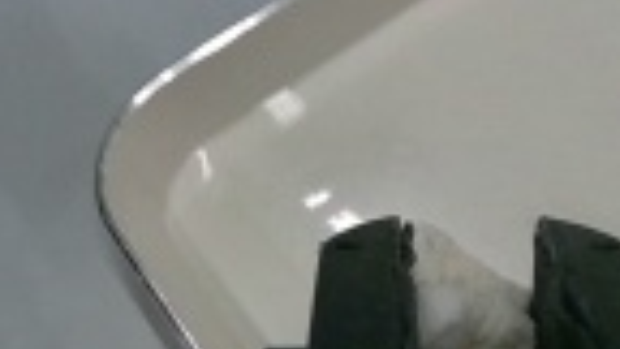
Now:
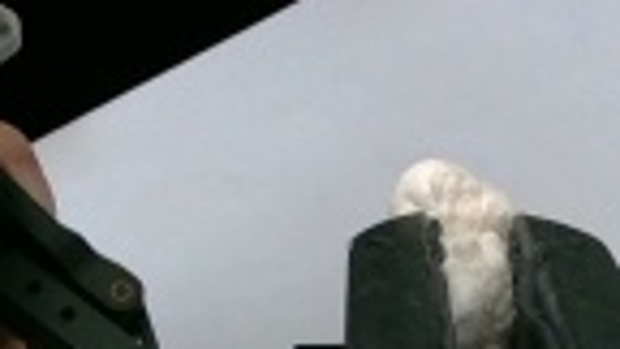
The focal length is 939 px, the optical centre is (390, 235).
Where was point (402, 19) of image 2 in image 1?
out of view
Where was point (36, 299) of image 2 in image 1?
out of view
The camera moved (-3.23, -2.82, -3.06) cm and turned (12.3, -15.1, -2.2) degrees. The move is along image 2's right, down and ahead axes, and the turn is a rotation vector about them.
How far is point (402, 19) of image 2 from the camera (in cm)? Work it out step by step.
In image 1: out of view, so can't triangulate
Estimated depth ≈ 46.3 cm
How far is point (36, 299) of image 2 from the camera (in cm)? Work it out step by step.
In image 1: out of view, so can't triangulate
Estimated depth ≈ 20.9 cm
